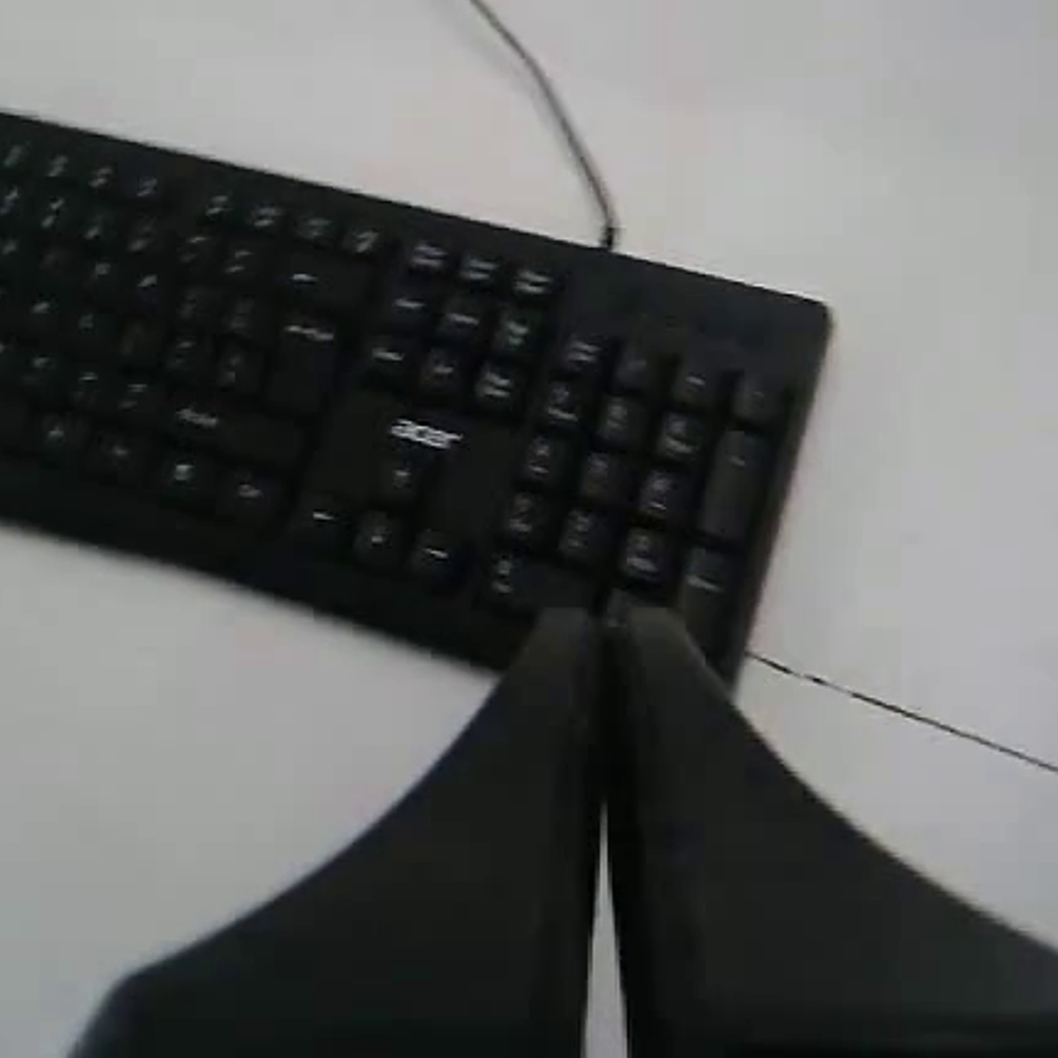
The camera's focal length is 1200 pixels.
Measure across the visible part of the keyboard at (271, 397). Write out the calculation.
True size ~ 14.3 cm
Endpoints: (229, 578), (320, 187)
Size in the image = sqrt((320 - 229)**2 + (578 - 187)**2) = 401 px
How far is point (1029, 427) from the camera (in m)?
0.38
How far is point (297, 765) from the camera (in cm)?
36.9
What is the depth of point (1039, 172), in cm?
41.9
